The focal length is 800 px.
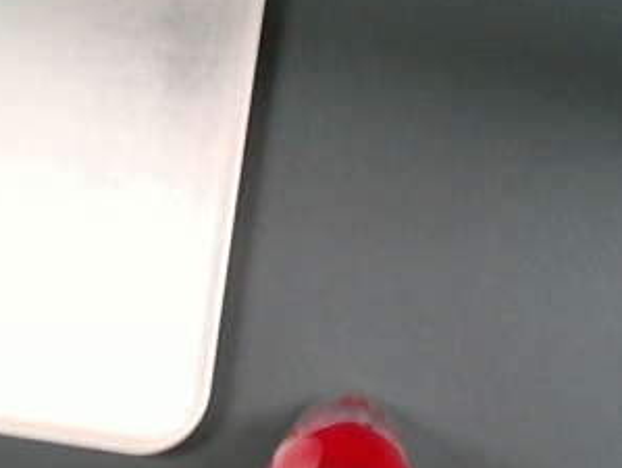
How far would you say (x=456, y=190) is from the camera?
38.9 centimetres

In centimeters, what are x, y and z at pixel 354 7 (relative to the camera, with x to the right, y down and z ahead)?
(2.1, -10.7, 40.1)

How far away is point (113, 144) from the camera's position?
15.70 inches

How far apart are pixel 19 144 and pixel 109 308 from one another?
91 millimetres

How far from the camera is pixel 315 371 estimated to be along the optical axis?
383 mm

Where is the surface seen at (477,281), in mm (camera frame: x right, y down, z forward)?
(80, 23, 384)

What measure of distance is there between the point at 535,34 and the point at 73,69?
0.223 meters

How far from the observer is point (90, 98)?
402 millimetres

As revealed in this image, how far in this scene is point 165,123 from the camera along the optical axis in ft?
1.307

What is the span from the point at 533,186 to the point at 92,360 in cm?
22.9

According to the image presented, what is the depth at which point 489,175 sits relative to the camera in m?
0.389

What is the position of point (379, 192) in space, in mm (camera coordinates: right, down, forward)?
(33, -19, 391)

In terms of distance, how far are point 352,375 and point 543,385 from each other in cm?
9.2

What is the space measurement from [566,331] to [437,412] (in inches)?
2.87

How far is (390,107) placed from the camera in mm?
395

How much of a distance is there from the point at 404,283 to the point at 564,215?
0.273 ft

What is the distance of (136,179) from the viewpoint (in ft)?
1.300

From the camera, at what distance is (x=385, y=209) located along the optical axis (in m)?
0.390
